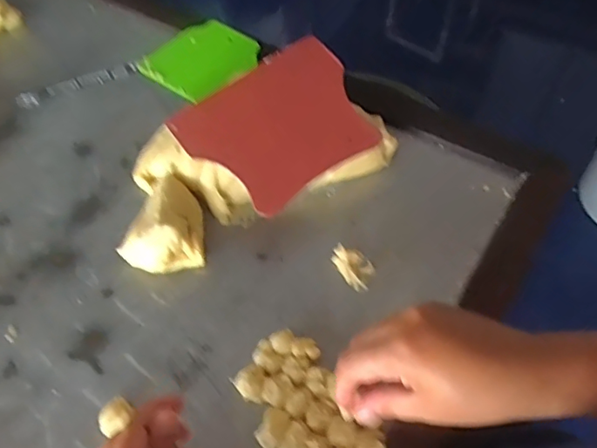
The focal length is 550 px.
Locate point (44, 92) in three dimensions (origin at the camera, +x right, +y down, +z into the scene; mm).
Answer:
(-280, -144, 605)

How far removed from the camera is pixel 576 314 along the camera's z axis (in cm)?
141.6

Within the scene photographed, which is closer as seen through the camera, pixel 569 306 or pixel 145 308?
pixel 145 308

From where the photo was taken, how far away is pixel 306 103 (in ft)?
1.810

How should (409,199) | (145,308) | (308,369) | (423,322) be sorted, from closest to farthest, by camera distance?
(423,322)
(308,369)
(145,308)
(409,199)

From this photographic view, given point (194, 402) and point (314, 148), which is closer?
point (194, 402)

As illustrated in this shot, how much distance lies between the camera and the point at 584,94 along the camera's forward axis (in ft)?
6.054

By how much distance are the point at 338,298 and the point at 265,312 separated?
6.5 centimetres

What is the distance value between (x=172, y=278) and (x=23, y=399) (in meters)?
0.149

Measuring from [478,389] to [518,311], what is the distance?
1.266 meters

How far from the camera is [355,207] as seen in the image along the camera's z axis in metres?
0.533

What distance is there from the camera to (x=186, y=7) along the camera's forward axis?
7.120 ft

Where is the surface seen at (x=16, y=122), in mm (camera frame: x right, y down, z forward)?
(-303, -109, 589)

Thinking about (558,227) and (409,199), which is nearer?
(409,199)

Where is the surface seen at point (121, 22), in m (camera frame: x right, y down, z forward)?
(-0.225, -0.256, 0.698)

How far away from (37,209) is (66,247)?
0.209 feet

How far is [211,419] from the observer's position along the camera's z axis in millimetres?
426

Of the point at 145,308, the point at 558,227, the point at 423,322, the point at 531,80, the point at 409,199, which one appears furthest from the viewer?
the point at 531,80

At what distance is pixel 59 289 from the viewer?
0.478 metres

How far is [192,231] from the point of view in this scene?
19.37 inches

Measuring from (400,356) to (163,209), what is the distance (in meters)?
0.260

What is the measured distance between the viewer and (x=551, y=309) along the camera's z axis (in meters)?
1.447

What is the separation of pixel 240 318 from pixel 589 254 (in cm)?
119.1
